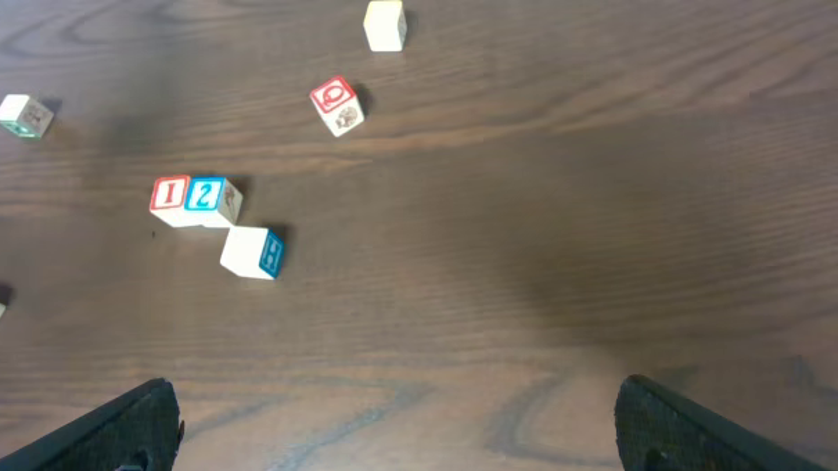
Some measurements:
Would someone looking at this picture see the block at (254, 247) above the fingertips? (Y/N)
Y
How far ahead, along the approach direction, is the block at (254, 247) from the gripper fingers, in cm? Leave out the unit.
21.8
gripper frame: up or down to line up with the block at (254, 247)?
down
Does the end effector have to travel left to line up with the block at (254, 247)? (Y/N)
Y
